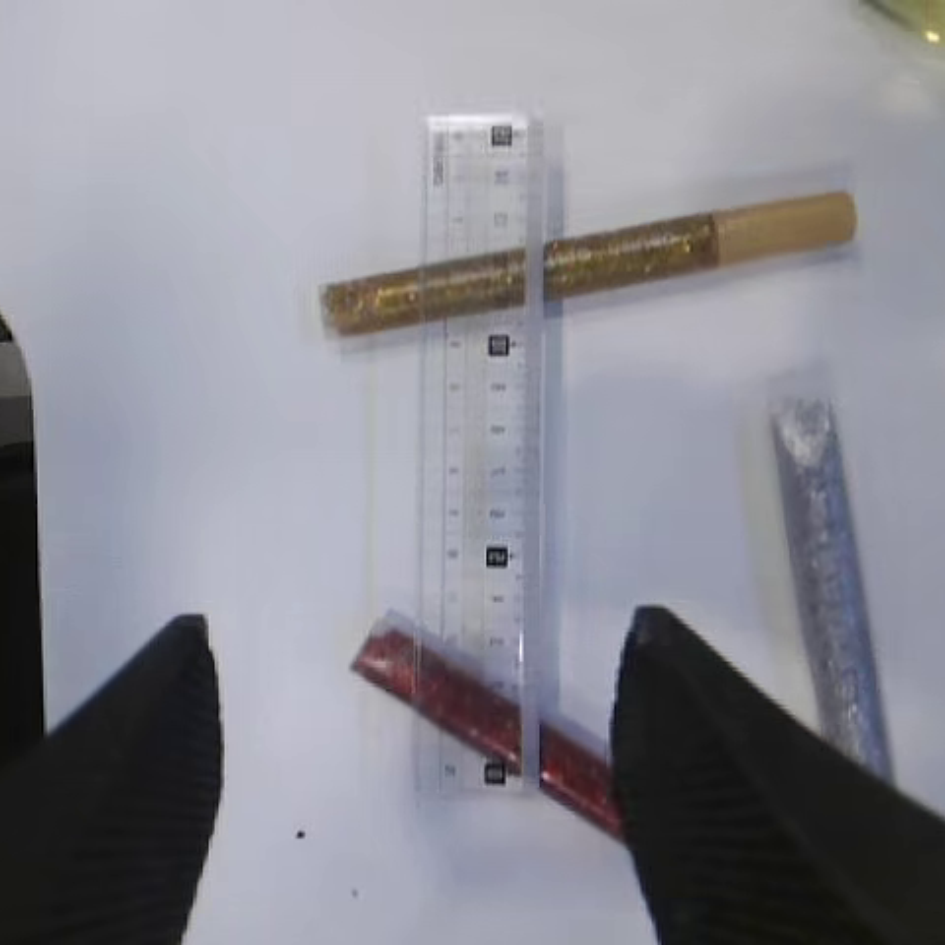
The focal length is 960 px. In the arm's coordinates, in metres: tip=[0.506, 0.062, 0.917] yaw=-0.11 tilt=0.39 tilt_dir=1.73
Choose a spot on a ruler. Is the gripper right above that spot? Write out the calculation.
Ruler: at (483, 441)
Where the gripper would land: (457, 510)
Error right in the image ≈ 0.006 m
Error up in the image ≈ 0.018 m
Image right, in the arm's axes = (cos(yaw), sin(yaw)) = (cos(-0.11), sin(-0.11)) = (0.994, -0.110)
Image up, in the arm's axes = (-sin(yaw), cos(yaw)) = (0.110, 0.994)
Move = error right × image right + error up × image up = 0.006 × (0.994, -0.110) + 0.018 × (0.110, 0.994) = (0.008, 0.017) m
Target = tip + move = (0.506, 0.062) + (0.008, 0.017) = (0.514, 0.079) m
Distance to move = √(0.008² + 0.017²) = 0.019 m
Lined up (within 0.02 m)? 0.019 < 0.02, so yes
